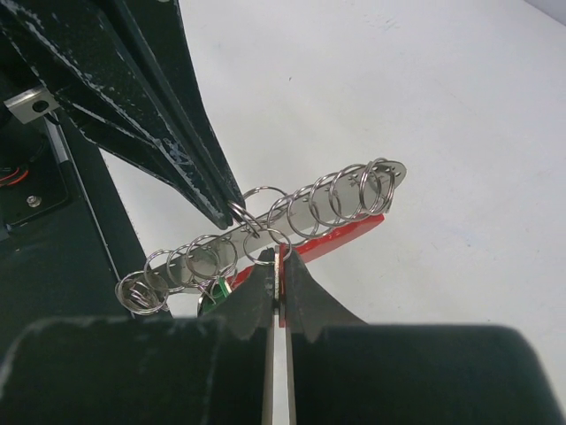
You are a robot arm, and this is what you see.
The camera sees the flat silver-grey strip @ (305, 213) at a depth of 14.3 centimetres.
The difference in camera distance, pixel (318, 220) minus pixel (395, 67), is -35.5 centimetres.
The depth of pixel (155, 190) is 40.1 centimetres.
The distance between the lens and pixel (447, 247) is 36.6 centimetres.
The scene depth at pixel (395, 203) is 39.1 centimetres.
